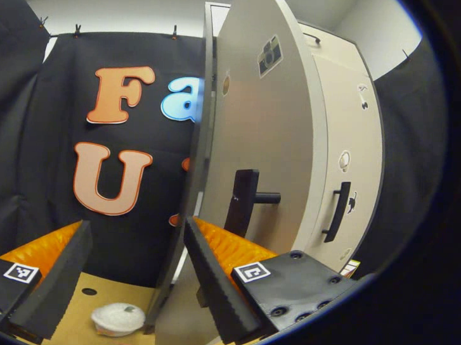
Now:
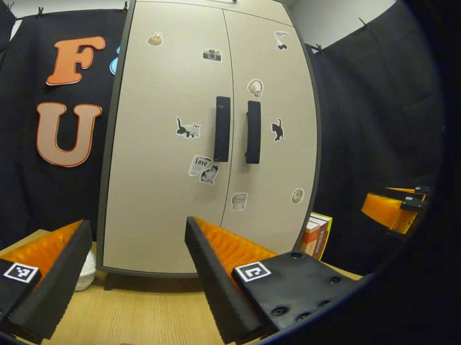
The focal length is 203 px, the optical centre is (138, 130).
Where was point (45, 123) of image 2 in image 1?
[85, 166]
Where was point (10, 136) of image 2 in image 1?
[42, 176]
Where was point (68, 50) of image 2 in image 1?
[112, 82]
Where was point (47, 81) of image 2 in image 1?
[88, 117]
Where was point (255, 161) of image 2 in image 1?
[330, 242]
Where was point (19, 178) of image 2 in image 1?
[50, 220]
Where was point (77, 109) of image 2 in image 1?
[122, 154]
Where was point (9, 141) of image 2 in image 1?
[41, 181]
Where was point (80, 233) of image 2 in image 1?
on the gripper
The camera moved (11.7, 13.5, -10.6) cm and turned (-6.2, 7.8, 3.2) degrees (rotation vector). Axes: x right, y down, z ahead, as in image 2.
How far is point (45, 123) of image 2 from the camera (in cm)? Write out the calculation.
Match in image 1: (85, 166)
Lens distortion: too large to triangulate
Depth by eye: about 90.1 cm
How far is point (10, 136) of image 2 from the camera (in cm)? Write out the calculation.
Match in image 1: (42, 176)
Lens distortion: too large to triangulate
Depth by eye: about 84.5 cm
